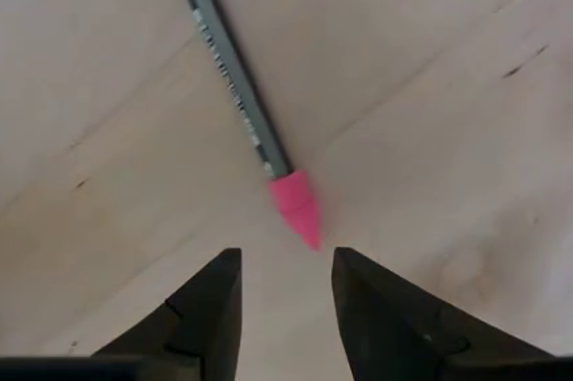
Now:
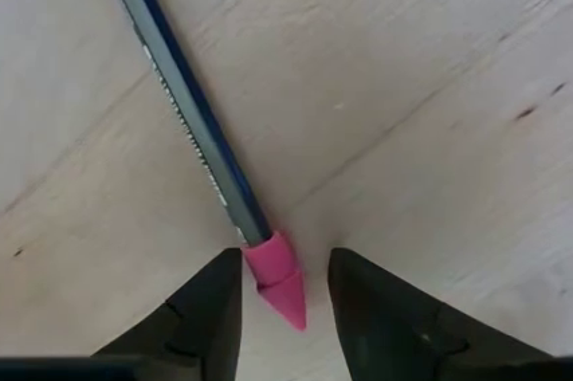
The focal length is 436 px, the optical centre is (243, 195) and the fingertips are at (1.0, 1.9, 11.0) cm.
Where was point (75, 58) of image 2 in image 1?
[140, 17]
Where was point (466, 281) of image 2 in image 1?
[454, 214]
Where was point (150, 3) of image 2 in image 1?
out of view
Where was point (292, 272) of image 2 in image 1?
[310, 202]
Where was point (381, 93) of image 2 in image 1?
[390, 57]
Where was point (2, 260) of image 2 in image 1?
[67, 189]
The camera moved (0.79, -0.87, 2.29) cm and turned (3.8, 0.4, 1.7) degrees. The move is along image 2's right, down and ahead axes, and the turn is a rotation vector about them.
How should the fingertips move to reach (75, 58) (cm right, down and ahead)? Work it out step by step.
In image 1: (140, 17)
Lens distortion: small
With the camera's turn undone = (140, 17) rotated by (-3.8, -0.4, -1.7) degrees = (135, 53)
Disparity in x = 135 − 75 = 60 px
Pixels from centre = 135 − 243 = -108 px
Depth = (focal length × move right − pixels from centre × move ahead) / disparity = (436 × 0.79 − (-108) × 2.29) / 60 = (344.44 − (-247.32)) / 60 = 591.76 / 60 = 9.9 cm
Right of the camera = (x − centre x) × depth / focal length = (75 − 243) × 9.9 / 436 = -3.8 cm
Down from the camera = (y − centre y) × depth / focal length = (58 − 195) × 9.9 / 436 = -3.1 cm
From the fingertips = (right, down, depth) − fingertips = (-3.8, -3.1, 9.9) − (1.0, 1.9, 11.0) = (-4.8, -5.0, -1.1) cm
Would the fingertips close on that exact spot? no
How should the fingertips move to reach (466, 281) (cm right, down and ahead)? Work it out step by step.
In image 1: (454, 214)
Lens distortion: small
With the camera's turn undone = (454, 214) rotated by (-3.8, -0.4, -1.7) degrees = (452, 237)
Disparity in y = 237 − 281 = -44 px
Pixels from centre = 237 − 195 = 42 px
Depth = (focal length × move down − pixels from centre × move ahead) / disparity = (436 × (-0.87) − 42 × 2.29) / (-44) = (-379.32 − 96.18) / (-44) = -475.5 / (-44) = 10.8 cm
Right of the camera = (x − centre x) × depth / focal length = (466 − 243) × 10.8 / 436 = 5.5 cm
Down from the camera = (y − centre y) × depth / focal length = (281 − 195) × 10.8 / 436 = 2.1 cm
From the fingertips = (right, down, depth) − fingertips = (5.5, 2.1, 10.8) − (1.0, 1.9, 11.0) = (4.5, 0.2, -0.2) cm
Would the fingertips close on that exact spot? maybe
